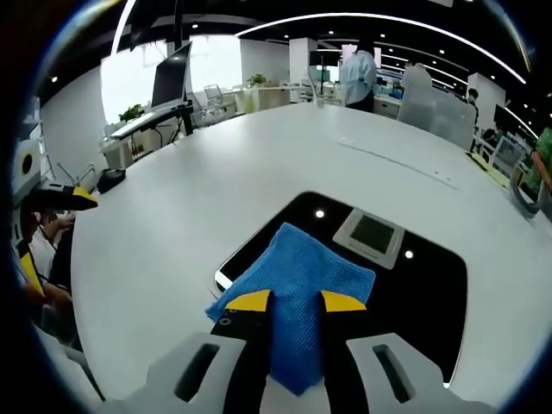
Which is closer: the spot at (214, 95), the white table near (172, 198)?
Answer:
The nearer one is the white table near (172, 198).
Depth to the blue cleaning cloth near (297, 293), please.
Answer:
Roughly 11.3 cm.
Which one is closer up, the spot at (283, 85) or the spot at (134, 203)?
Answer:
The spot at (134, 203) is the nearer one.
